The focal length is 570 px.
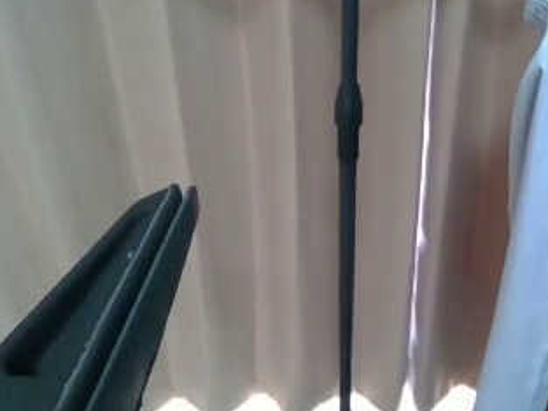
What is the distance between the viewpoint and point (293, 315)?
3.433ft

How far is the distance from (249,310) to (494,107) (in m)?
0.559

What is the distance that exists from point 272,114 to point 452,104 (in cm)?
26.8

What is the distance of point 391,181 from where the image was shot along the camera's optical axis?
2.913 feet

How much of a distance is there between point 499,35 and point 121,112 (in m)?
0.560

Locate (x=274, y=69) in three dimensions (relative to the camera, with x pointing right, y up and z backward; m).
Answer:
(0.004, 0.195, -0.828)

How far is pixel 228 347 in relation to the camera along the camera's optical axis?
1111 mm

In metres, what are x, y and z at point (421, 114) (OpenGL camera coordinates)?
(0.219, 0.135, -0.824)

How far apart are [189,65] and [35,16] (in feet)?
0.684

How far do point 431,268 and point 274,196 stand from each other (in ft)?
0.984

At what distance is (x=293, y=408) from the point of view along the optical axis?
1.158 m

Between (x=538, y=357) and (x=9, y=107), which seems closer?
(x=538, y=357)

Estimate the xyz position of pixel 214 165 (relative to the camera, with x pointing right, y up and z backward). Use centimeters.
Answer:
(-8.8, 6.2, -91.4)

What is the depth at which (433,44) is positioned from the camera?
0.784 metres

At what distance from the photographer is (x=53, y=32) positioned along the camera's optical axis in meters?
0.836

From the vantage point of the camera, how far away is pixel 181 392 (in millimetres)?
1179

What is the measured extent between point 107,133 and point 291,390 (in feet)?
2.015

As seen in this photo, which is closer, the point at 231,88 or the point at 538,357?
the point at 538,357

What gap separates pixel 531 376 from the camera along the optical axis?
0.506 m

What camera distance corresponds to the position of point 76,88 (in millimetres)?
875
